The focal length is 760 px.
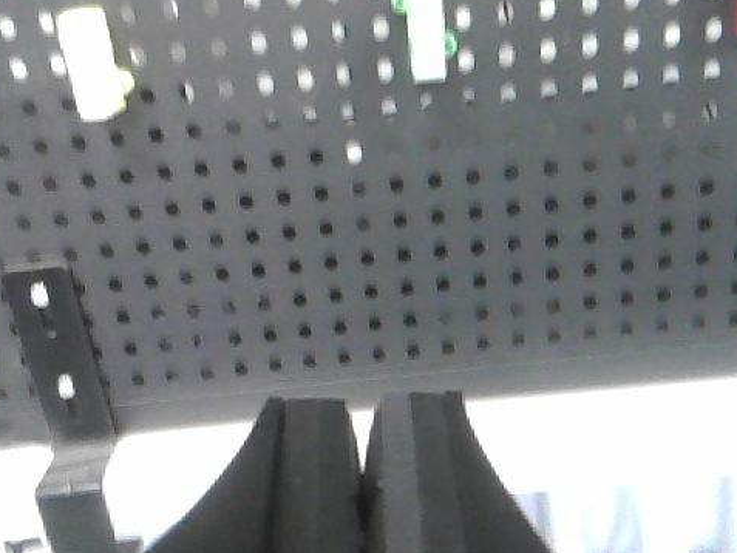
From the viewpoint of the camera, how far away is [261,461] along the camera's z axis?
9.3 cm

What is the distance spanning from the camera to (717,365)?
1.129ft

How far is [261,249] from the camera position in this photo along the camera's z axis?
1.055 ft

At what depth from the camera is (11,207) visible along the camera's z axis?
0.313m

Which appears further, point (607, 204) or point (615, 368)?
point (615, 368)

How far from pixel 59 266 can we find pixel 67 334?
32 mm

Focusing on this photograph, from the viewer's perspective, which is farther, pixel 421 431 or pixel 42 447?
pixel 42 447

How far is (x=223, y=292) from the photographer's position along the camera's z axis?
0.329m

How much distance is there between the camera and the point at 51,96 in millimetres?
295

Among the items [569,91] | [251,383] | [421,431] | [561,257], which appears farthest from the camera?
[251,383]

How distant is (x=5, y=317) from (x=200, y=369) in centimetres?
8.7

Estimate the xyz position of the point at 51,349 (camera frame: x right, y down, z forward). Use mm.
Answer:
(-139, 32, 335)

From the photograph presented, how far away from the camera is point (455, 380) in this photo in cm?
34.6

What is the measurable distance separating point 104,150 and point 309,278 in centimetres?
9.9

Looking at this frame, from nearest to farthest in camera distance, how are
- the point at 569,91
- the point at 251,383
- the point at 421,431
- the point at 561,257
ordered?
1. the point at 421,431
2. the point at 569,91
3. the point at 561,257
4. the point at 251,383

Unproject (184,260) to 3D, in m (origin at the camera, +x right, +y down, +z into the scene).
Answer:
(-0.078, -0.007, 0.323)

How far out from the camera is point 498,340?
0.338 metres

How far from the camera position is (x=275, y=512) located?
84mm

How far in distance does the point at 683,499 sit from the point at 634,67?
3.648 ft

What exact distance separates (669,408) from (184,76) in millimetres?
252

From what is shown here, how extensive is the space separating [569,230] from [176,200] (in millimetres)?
164

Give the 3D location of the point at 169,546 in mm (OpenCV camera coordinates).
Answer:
(-19, 26, 75)

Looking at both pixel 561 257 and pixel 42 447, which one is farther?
pixel 42 447
